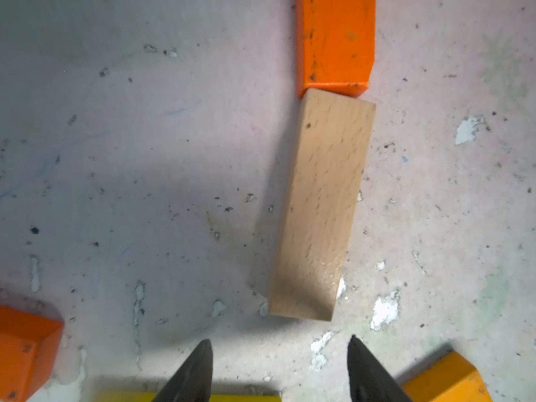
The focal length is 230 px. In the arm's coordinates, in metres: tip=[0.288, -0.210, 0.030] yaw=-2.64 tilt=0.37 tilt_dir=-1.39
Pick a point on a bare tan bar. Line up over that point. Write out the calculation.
Bare tan bar: at (320, 208)
Where the gripper would land: (275, 319)
Error right in the picture ≈ 0.017 m
Error up in the picture ≈ 0.052 m
Picture right, in the arm's axes = (cos(yaw), sin(yaw)) = (cos(-2.64), sin(-2.64)) = (-0.877, -0.481)
Picture up, in the arm's axes = (-sin(yaw), cos(yaw)) = (0.481, -0.877)
Move = error right * picture right + error up * picture up = 0.017 * (-0.877, -0.481) + 0.052 * (0.481, -0.877) = (0.010, -0.054) m
New position = tip + move = (0.288, -0.210) + (0.010, -0.054) = (0.298, -0.264) m
Distance to move = sqrt(0.010^2 + (-0.054)^2) = 0.055 m
Lined up before the move (within 0.02 m)? 0.055 >= 0.02, so no
